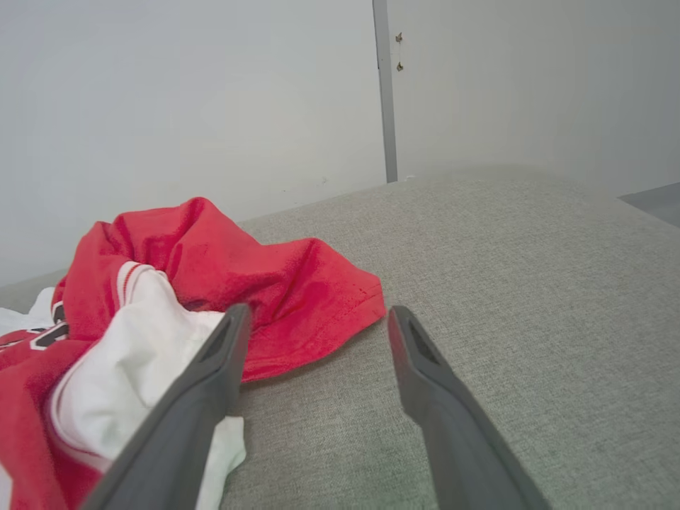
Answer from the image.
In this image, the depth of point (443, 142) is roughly 60.7 centimetres.
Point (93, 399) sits 12.1 centimetres from the camera.
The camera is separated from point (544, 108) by 62.2 centimetres.
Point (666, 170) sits 77.5 centimetres from the camera.
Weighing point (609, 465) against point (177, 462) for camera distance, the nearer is point (177, 462).
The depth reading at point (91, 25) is 36.6 centimetres.
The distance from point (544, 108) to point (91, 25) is 68.4 centimetres.
